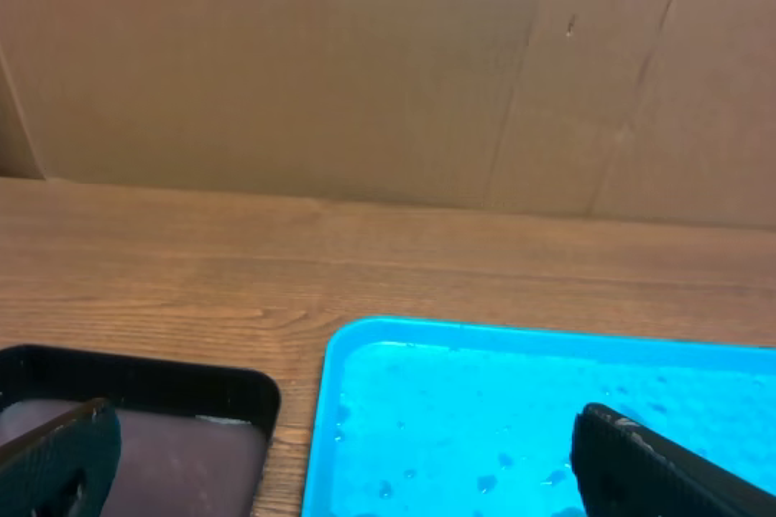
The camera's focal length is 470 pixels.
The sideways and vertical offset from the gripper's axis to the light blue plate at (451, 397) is 2.9 in right and 6.1 in down.
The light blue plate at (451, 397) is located 9.8 in from the end effector's fingertips.
